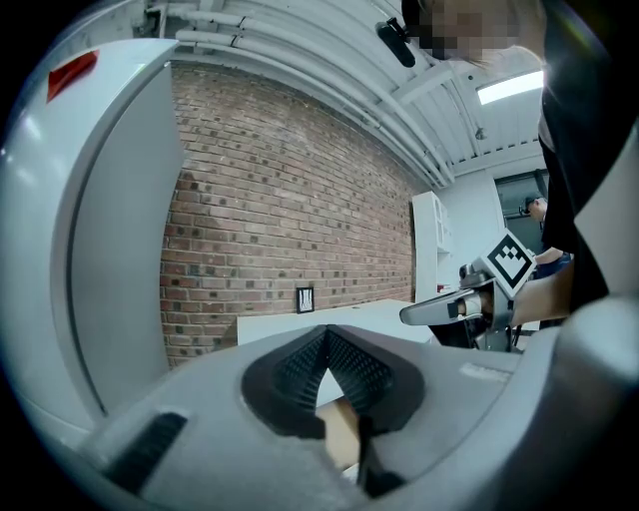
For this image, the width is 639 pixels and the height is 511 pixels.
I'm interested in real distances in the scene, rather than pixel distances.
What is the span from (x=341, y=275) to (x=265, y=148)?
3.261 ft

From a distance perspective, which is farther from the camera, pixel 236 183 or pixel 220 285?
pixel 236 183

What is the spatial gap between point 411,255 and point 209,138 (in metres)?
2.12

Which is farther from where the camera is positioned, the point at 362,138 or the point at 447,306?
the point at 362,138

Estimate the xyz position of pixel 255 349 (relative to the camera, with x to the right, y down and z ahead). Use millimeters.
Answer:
(-36, 52, 67)

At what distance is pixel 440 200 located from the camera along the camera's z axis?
2.29 m

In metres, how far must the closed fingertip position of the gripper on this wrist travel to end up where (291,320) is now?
0.70

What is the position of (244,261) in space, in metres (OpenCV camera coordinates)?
(-0.406, 0.053, 0.718)

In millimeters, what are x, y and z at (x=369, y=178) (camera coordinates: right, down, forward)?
(448, -710, 1329)

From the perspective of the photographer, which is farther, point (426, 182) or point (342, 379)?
point (426, 182)

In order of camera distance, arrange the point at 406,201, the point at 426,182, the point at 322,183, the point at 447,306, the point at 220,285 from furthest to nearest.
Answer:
1. the point at 426,182
2. the point at 406,201
3. the point at 322,183
4. the point at 220,285
5. the point at 447,306

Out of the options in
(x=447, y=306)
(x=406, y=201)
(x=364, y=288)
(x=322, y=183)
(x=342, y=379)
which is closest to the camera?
(x=342, y=379)

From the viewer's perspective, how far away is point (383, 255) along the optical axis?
134.2cm

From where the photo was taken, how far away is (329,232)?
1024mm

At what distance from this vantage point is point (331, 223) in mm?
1038

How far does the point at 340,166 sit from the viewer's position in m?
1.13

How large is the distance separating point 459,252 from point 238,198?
9.733 feet

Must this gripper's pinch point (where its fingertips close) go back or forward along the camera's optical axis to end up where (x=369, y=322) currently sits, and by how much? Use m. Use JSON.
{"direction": "forward", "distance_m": 0.618}

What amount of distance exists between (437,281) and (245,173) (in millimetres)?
2509

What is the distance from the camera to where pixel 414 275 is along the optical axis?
1672mm

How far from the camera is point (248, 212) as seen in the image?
74.0 centimetres

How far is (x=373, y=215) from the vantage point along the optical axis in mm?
1305

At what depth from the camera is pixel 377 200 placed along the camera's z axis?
1.36 meters

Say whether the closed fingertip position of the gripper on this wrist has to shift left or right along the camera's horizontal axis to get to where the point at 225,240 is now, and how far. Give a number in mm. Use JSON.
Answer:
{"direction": "left", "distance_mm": 497}

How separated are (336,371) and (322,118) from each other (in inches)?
63.48

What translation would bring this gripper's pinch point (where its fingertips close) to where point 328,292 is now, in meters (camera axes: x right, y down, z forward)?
(0.030, 0.223, 0.876)

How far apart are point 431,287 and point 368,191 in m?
1.21
